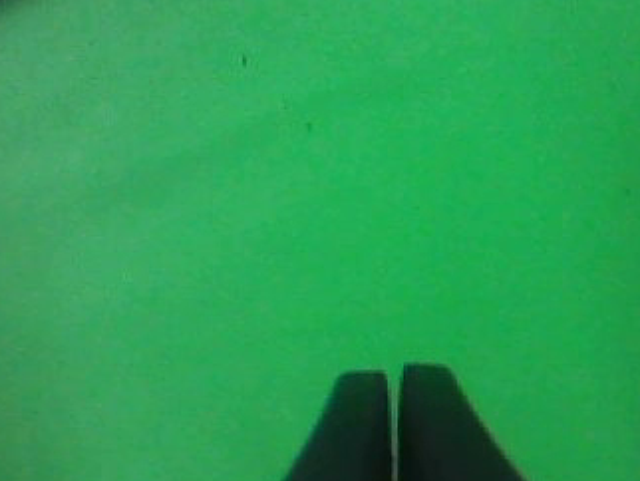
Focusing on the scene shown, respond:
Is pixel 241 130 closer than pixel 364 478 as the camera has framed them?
No

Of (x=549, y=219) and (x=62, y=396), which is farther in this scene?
(x=62, y=396)

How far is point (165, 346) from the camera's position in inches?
10.34

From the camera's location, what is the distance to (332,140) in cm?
24.1

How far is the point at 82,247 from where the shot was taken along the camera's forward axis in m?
0.285

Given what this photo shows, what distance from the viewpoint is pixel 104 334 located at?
0.276 meters

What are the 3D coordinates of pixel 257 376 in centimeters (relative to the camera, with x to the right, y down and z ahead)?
(-1.5, 3.3, 24.6)

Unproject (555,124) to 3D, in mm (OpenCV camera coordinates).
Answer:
(50, -25, 207)

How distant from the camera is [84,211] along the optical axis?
28.7cm

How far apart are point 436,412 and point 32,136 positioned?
22.5cm

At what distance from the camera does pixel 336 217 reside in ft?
0.786

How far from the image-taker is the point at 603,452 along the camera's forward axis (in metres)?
0.192

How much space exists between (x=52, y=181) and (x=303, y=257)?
0.312 ft

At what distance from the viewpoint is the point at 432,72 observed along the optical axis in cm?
22.7

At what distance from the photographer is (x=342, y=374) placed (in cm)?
22.8

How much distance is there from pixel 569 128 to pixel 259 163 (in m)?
0.083

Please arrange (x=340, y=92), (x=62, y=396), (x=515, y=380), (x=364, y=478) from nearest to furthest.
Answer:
(x=364, y=478) < (x=515, y=380) < (x=340, y=92) < (x=62, y=396)

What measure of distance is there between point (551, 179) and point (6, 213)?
0.572 feet

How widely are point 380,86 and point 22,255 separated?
127 millimetres

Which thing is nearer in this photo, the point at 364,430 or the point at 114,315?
the point at 364,430

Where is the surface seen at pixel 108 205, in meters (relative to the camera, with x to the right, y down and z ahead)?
(-0.059, -0.010, 0.281)

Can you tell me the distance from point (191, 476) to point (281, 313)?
1.87 inches

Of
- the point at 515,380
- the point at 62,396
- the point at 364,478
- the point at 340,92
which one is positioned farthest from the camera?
the point at 62,396
